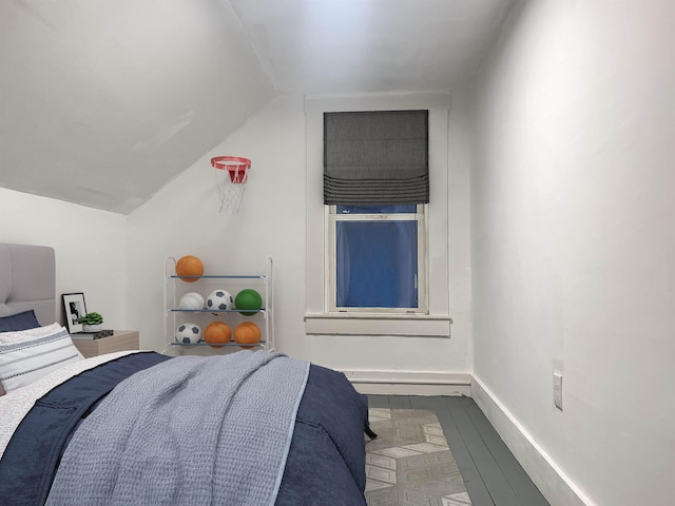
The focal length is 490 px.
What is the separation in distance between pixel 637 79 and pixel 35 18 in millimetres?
2245

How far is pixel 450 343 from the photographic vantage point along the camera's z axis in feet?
13.3

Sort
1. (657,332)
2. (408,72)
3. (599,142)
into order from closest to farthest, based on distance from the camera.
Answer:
1. (657,332)
2. (599,142)
3. (408,72)

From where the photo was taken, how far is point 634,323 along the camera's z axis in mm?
1489

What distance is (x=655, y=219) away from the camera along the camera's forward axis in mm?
1377

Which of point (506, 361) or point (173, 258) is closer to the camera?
point (506, 361)

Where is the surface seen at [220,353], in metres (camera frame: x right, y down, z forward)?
(-0.95, 0.82, 4.03)

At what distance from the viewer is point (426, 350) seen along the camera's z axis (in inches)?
159

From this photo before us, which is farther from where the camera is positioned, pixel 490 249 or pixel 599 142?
pixel 490 249

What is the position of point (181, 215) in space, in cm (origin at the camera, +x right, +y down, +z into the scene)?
(-132, -32, 421)

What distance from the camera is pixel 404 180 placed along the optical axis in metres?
4.04

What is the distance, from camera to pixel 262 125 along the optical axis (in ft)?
13.8

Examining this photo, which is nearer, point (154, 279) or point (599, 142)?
point (599, 142)

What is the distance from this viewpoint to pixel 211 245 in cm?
420

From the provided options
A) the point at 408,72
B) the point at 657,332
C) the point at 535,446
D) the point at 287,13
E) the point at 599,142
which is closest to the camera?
the point at 657,332

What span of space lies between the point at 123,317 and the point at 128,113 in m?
1.95

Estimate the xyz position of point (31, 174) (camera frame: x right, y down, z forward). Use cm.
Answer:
(-178, -46, 288)

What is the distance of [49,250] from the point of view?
9.87ft

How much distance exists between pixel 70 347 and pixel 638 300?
242 centimetres

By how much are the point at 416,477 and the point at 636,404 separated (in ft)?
4.01

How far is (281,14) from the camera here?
2879 millimetres

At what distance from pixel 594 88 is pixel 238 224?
118 inches

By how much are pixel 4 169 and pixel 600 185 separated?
291cm
